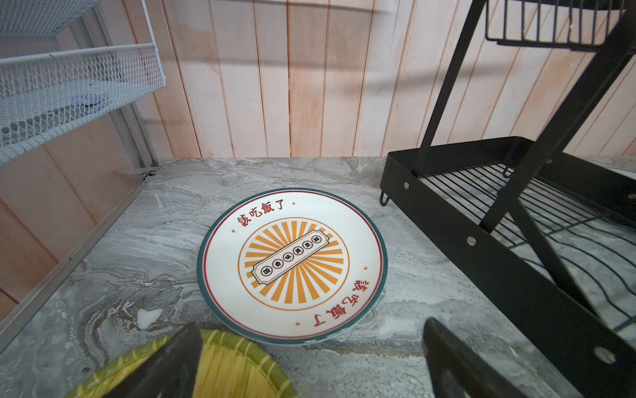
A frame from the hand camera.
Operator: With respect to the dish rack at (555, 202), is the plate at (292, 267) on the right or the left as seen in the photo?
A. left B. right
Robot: A
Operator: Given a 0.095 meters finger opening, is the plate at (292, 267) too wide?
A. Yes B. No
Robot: A
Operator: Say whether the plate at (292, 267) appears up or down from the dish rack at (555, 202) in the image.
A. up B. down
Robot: B
